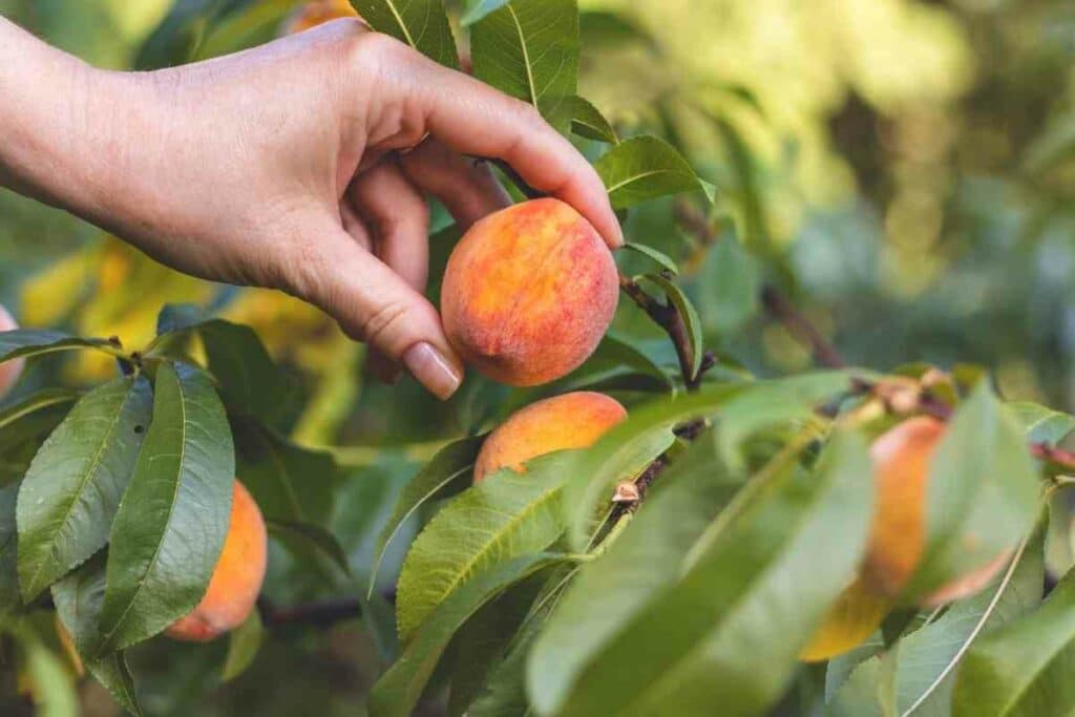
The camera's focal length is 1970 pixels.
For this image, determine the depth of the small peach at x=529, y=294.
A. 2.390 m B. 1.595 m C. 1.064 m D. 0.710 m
D
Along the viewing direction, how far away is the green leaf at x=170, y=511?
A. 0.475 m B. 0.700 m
B
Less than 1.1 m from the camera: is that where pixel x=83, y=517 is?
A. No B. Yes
B
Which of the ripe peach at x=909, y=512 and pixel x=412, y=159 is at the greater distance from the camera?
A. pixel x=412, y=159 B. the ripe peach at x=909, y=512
A
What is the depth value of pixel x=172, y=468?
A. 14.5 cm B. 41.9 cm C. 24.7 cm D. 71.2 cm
D
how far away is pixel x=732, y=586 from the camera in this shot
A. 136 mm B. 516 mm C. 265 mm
B
